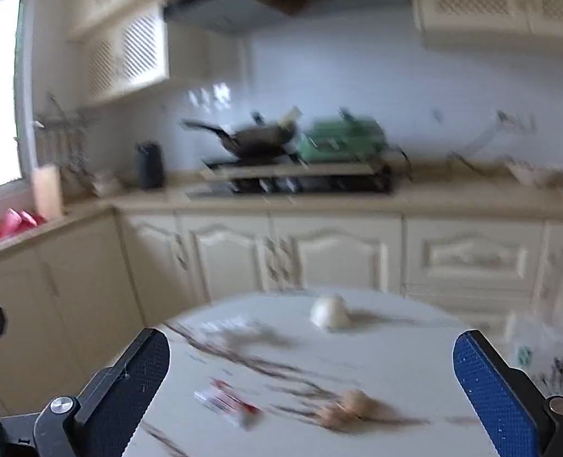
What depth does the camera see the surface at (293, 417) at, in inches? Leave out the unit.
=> 13.1
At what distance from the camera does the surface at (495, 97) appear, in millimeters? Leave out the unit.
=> 1078
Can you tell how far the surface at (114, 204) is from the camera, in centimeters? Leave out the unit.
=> 136.5
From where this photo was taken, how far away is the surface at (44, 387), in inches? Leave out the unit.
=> 38.5
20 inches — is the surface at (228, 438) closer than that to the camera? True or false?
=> true
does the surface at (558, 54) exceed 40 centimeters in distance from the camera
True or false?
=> true
